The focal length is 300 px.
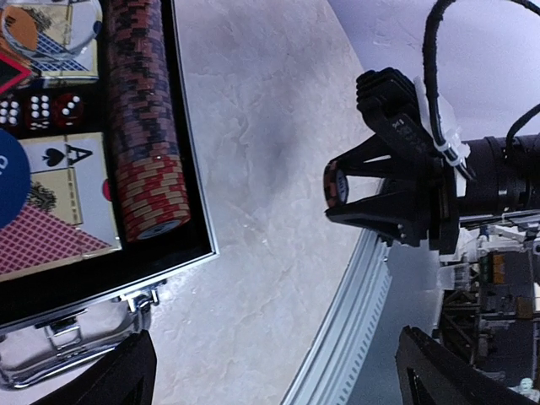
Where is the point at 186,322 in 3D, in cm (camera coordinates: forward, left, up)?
(19.2, 5.9, -8.4)

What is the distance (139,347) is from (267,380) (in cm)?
19.8

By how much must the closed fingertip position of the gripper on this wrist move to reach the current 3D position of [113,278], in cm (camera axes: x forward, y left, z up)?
(3.9, 8.1, 1.3)

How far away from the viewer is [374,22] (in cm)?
50.6

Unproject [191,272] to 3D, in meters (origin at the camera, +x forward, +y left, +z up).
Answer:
(0.201, 0.056, -0.048)

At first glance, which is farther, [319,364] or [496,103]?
[496,103]

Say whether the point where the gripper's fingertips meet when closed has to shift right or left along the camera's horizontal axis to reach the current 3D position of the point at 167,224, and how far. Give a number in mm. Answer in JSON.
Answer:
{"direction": "left", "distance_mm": 58}

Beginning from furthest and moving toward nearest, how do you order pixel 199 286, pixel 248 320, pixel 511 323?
1. pixel 511 323
2. pixel 248 320
3. pixel 199 286

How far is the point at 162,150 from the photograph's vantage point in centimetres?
14.8

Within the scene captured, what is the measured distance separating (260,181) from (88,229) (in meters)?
0.162

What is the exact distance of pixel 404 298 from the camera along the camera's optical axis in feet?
1.690

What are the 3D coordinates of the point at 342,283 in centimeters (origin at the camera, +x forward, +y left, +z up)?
(35.3, -8.9, -10.0)

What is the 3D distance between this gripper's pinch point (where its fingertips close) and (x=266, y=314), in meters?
0.162

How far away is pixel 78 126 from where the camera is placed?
13.3cm

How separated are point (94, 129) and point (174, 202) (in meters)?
0.061

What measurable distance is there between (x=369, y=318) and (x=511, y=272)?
344.1 centimetres

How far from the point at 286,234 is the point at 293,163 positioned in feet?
0.244

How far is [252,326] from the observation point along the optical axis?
0.237 metres

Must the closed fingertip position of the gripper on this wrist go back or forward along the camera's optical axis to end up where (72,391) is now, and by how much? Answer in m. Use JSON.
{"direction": "back", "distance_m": 0.041}

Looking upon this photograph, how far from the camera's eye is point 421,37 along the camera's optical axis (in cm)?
47.7

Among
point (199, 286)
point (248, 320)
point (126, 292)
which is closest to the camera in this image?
point (126, 292)

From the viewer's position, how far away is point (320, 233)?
32.7 cm

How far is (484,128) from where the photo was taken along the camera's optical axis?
50.4 cm

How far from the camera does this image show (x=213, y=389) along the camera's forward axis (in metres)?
0.197

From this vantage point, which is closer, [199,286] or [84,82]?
[84,82]

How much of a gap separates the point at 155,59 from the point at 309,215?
220 millimetres

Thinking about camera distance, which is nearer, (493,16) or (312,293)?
(312,293)
